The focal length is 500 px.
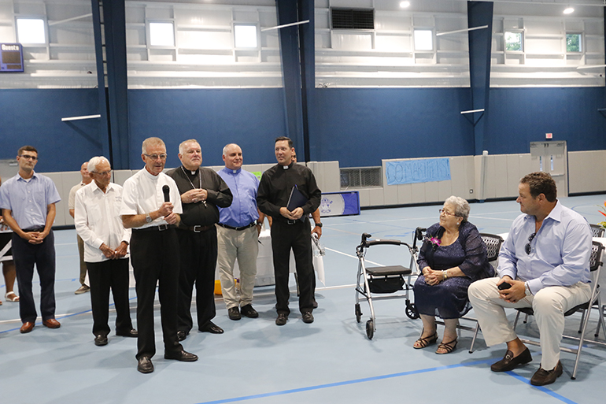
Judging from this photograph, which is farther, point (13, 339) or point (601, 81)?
point (601, 81)

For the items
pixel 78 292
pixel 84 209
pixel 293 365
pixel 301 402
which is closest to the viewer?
pixel 301 402

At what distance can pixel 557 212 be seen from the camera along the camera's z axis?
11.4 ft

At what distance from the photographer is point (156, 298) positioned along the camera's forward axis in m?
6.17

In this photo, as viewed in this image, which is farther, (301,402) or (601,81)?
(601,81)

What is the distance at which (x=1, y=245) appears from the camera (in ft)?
20.8

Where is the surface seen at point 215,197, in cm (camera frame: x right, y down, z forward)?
(-79, -4, 452)

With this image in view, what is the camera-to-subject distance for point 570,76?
2053cm

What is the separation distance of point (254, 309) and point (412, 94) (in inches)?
599

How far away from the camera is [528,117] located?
20.2 metres

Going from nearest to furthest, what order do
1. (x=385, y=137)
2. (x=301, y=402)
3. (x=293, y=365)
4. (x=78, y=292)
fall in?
(x=301, y=402) → (x=293, y=365) → (x=78, y=292) → (x=385, y=137)

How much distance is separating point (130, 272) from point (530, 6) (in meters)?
19.9

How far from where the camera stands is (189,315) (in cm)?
474

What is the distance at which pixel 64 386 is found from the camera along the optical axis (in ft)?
11.7

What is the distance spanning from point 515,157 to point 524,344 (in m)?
17.5

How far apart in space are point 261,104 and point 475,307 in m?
14.9

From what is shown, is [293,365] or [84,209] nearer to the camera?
[293,365]

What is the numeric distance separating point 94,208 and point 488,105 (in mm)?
17660

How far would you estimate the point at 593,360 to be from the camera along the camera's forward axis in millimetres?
3643

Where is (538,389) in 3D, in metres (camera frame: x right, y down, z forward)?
(1.50, 1.19, 3.20)

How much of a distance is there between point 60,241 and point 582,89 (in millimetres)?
20147

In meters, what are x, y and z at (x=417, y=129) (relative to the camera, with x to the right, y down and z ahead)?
(4.36, -2.76, 19.14)

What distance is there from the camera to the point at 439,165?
63.4 feet
